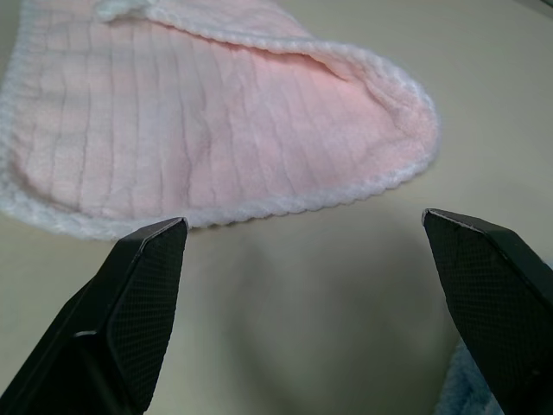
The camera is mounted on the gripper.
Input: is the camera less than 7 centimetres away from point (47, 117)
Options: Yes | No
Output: No
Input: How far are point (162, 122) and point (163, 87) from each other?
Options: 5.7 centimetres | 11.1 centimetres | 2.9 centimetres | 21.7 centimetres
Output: 2.9 centimetres
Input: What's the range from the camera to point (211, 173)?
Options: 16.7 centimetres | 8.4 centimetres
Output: 16.7 centimetres
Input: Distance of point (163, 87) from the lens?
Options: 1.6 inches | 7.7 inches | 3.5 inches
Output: 7.7 inches
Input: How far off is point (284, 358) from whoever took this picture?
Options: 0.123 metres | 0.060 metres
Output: 0.123 metres
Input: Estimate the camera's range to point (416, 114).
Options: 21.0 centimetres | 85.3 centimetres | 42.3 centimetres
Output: 21.0 centimetres
